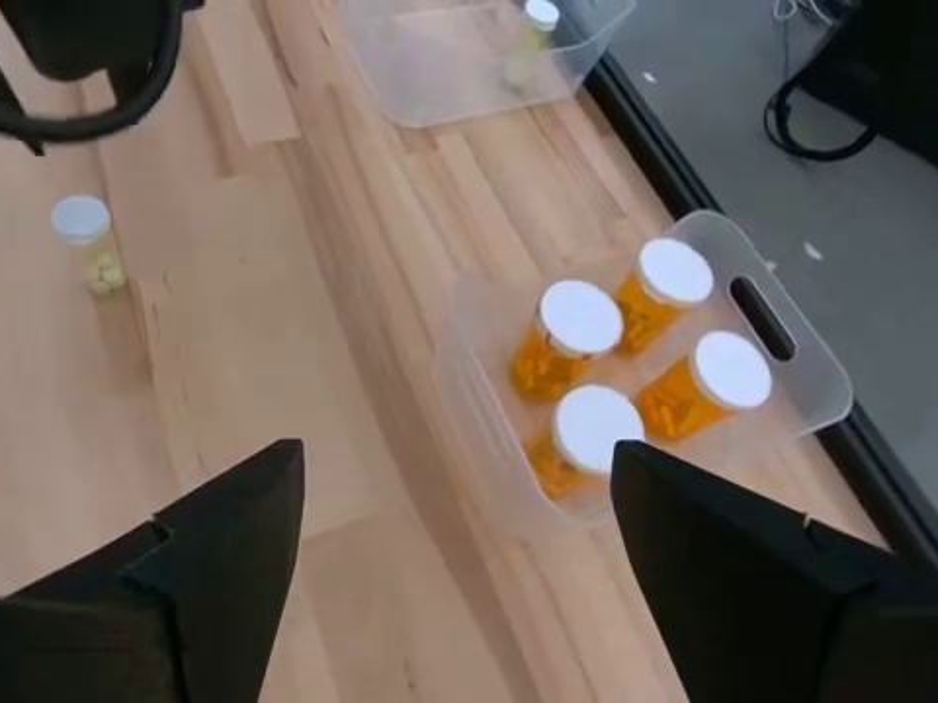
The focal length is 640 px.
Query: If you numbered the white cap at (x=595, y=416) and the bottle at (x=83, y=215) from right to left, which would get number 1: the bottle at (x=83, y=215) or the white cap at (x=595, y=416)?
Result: the white cap
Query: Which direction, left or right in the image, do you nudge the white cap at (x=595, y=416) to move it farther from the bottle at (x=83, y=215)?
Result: right
